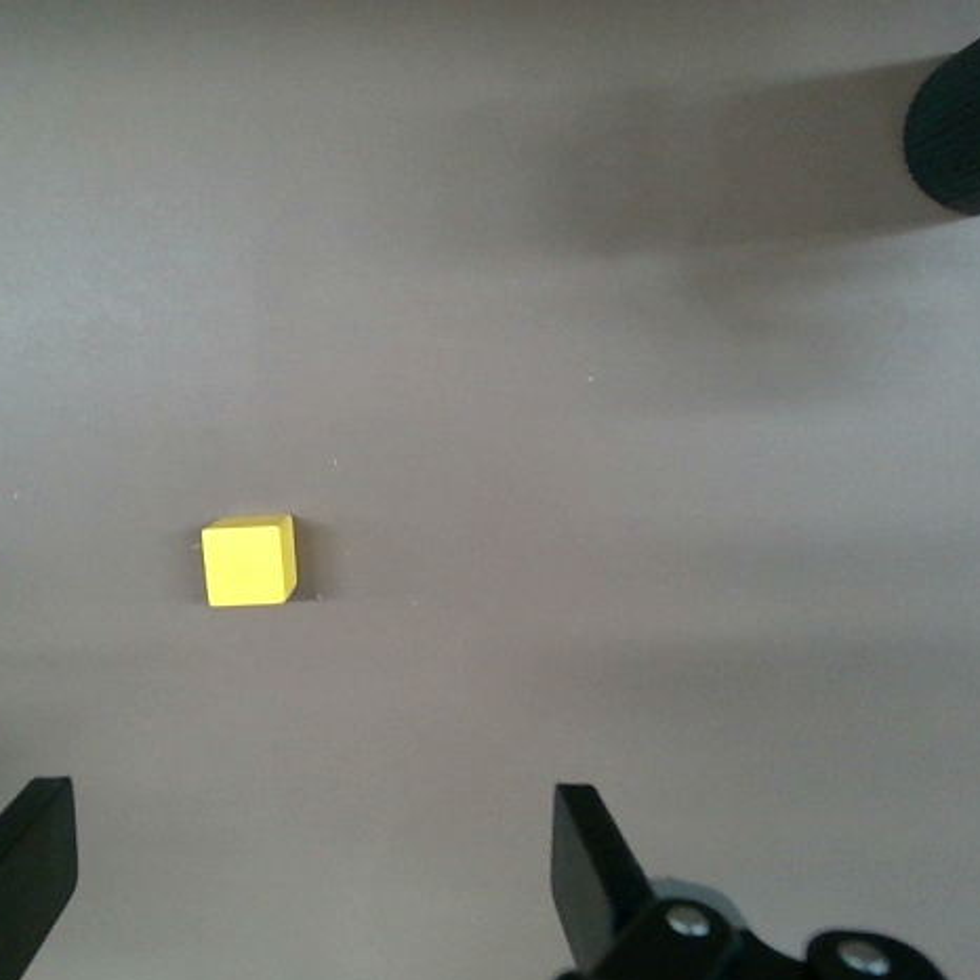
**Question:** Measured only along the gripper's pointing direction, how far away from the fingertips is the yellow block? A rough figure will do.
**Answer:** 13 in

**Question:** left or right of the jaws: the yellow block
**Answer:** left

